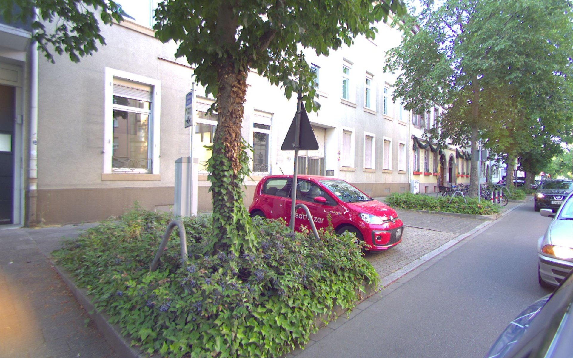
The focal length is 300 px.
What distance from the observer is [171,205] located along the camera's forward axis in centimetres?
583

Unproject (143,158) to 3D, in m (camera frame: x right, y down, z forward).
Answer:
(-4.01, -0.47, 8.51)

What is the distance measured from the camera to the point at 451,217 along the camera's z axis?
36.2 ft

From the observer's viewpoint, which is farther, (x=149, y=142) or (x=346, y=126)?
(x=346, y=126)

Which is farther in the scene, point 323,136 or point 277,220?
point 323,136

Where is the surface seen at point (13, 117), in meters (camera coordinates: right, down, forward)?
(-6.17, -1.27, 6.79)

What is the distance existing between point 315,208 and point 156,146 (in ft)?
17.1

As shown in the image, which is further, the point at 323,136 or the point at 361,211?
the point at 323,136

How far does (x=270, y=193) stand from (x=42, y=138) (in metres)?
5.28

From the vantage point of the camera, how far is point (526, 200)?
805 inches

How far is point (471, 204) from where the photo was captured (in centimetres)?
1172

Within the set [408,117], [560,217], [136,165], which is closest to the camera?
[560,217]

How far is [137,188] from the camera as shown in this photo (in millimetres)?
8115

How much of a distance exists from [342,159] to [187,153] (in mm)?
24574

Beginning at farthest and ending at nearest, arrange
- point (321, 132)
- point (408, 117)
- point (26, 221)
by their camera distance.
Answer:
point (408, 117) > point (321, 132) > point (26, 221)

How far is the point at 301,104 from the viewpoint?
4.58 metres

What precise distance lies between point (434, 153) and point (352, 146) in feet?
45.2

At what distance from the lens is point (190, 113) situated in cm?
1302

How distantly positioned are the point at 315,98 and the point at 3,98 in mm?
7515

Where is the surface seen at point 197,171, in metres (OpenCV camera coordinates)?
(-10.04, -0.42, 34.75)

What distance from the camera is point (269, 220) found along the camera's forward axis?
684 cm

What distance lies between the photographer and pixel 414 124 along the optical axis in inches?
903

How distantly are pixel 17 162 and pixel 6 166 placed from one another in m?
0.23
